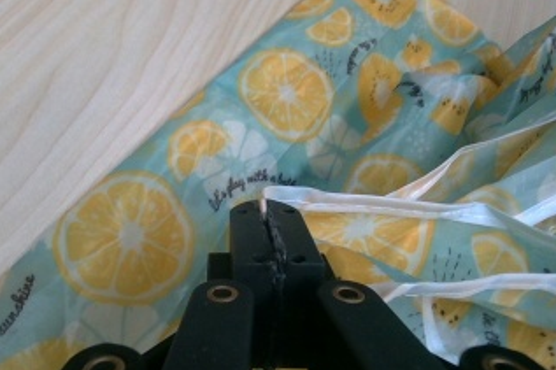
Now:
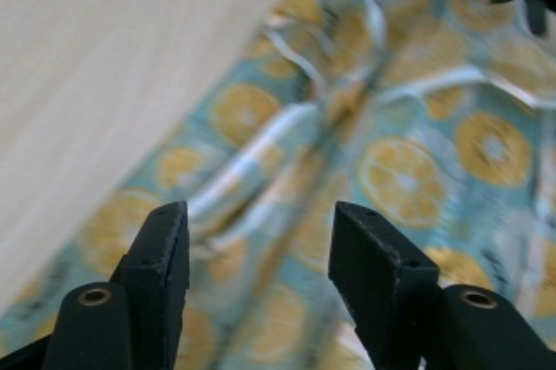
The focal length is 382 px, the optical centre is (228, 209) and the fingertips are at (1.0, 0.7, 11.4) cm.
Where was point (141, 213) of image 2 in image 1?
[144, 207]
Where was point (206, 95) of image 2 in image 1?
[235, 59]
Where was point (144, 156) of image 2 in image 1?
[151, 130]
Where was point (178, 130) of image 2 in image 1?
[198, 97]
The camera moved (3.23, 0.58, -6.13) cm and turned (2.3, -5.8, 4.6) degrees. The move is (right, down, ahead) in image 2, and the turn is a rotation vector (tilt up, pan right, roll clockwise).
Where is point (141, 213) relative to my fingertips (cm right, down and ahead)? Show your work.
Same point in image 1: (144, 207)
Lens distortion: small
Without the rotation = (144, 207) rotated by (-2.3, 5.8, -4.6) degrees = (184, 227)
Parallax in x = 184 − 141 = 43 px
Pixels from centre = 184 − 228 = -44 px
Depth = (focal length × move right − pixels from centre × move ahead) ÷ parallax = (382 × 3.23 − (-44) × (-6.13)) ÷ 43 = (1233.86 − 269.72) ÷ 43 = 964.14 ÷ 43 = 22.4 cm
Right of the camera = (x − centre x) × depth ÷ focal length = (141 − 228) × 22.4 ÷ 382 = -5.1 cm
Down from the camera = (y − centre y) × depth ÷ focal length = (213 − 209) × 22.4 ÷ 382 = 0.2 cm
From the fingertips = (right, down, depth) − fingertips = (-5.1, 0.2, 22.4) − (1.0, 0.7, 11.4) = (-6.1, -0.5, 11.0) cm
Between the fingers? no
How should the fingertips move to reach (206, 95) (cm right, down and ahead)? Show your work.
Same point in image 1: (235, 59)
Lens distortion: small
Without the rotation = (235, 59) rotated by (-2.3, 5.8, -4.6) degrees = (262, 74)
Parallax in x = 262 − 206 = 56 px
Pixels from centre = 262 − 228 = 34 px
Depth = (focal length × move right − pixels from centre × move ahead) ÷ parallax = (382 × 3.23 − 34 × (-6.13)) ÷ 56 = (1233.86 − (-208.42)) ÷ 56 = 1442.28 ÷ 56 = 25.8 cm
Right of the camera = (x − centre x) × depth ÷ focal length = (206 − 228) × 25.8 ÷ 382 = -1.5 cm
Down from the camera = (y − centre y) × depth ÷ focal length = (95 − 209) × 25.8 ÷ 382 = -7.7 cm
From the fingertips = (right, down, depth) − fingertips = (-1.5, -7.7, 25.8) − (1.0, 0.7, 11.4) = (-2.5, -8.4, 14.4) cm
Between the fingers? no
